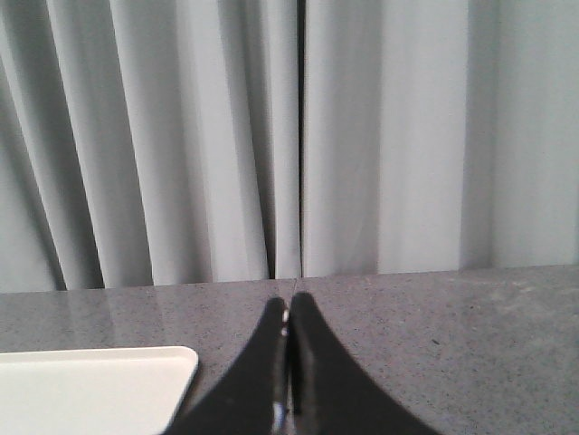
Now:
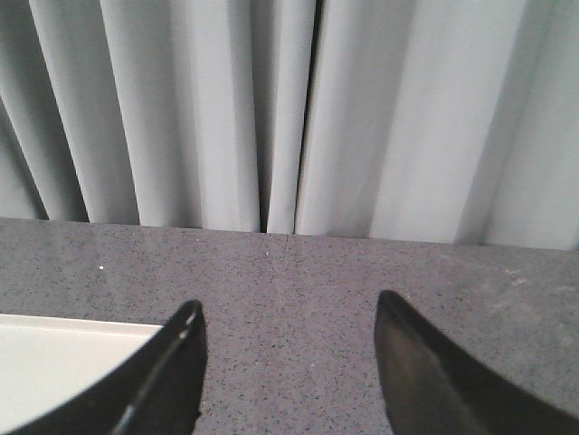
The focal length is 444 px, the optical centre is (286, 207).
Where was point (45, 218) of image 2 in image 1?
[62, 290]
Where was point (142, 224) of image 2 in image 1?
[155, 284]
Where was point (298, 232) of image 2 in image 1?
[306, 275]
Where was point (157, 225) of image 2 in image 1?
[170, 283]
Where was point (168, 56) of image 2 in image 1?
[179, 124]
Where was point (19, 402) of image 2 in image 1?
[29, 421]
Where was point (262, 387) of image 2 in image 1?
hidden
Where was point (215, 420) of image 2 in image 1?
hidden
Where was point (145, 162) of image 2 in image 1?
[158, 220]
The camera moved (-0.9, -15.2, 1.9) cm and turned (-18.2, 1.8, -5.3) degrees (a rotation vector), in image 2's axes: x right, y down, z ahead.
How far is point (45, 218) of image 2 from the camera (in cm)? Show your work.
Match in image 1: (62, 290)
Lens distortion: small
Without the rotation = (62, 290) rotated by (18.2, -1.8, 5.3) degrees = (44, 126)
Disparity in y = 126 - 218 = -92 px
Pixels from centre = 126 - 207 = -81 px
Depth = (focal length * move down - pixels from centre * move ahead) / disparity = (444 * (-15.2) - (-81) * 1.9) / (-92) = (-6748.8 - (-153.9)) / (-92) = -6594.9 / (-92) = 71.7 cm
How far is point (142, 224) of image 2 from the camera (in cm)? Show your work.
Match in image 1: (155, 284)
Lens distortion: small
Without the rotation = (155, 284) rotated by (18.2, -1.8, 5.3) degrees = (140, 129)
Disparity in y = 129 - 224 = -95 px
Pixels from centre = 129 - 207 = -78 px
Depth = (focal length * move down - pixels from centre * move ahead) / disparity = (444 * (-15.2) - (-78) * 1.9) / (-95) = (-6748.8 - (-148.2)) / (-95) = -6600.6 / (-95) = 69.5 cm
